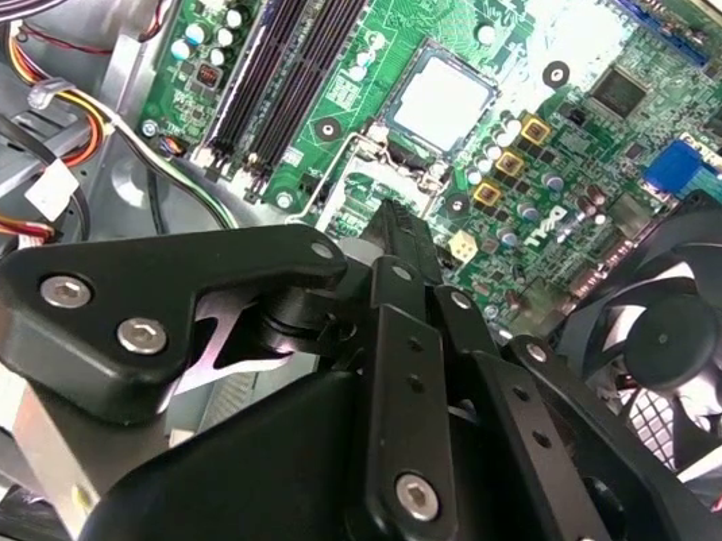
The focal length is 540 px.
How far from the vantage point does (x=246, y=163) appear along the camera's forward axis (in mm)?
255

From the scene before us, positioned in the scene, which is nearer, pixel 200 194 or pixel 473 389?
pixel 473 389

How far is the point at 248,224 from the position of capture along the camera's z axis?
28.9 centimetres

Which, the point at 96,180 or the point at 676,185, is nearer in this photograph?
the point at 676,185

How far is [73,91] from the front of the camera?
0.23 metres

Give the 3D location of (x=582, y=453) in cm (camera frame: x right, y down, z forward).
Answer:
(4.4, 3.7, 10.7)

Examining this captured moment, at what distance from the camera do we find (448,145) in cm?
25.1

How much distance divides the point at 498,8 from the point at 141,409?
217 mm

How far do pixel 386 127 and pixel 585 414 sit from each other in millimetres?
174

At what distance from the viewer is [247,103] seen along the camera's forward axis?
241mm

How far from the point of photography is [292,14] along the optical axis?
223 mm

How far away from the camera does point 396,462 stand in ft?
0.22

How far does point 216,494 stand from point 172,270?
0.137 ft

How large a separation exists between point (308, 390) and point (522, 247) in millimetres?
224

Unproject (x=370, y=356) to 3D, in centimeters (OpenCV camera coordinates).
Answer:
(0.2, 1.4, 9.0)

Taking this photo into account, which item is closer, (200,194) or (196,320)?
(196,320)

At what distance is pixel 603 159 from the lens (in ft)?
0.84

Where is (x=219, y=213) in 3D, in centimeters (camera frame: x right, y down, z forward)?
(-7.2, -2.9, 27.0)

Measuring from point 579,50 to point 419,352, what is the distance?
0.644ft

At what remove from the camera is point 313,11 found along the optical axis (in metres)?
0.23

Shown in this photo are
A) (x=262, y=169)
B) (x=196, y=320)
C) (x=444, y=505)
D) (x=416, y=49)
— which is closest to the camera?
(x=444, y=505)

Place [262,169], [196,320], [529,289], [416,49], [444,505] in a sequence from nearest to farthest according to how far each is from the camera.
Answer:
[444,505] < [196,320] < [416,49] < [262,169] < [529,289]

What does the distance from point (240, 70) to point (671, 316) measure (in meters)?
0.19
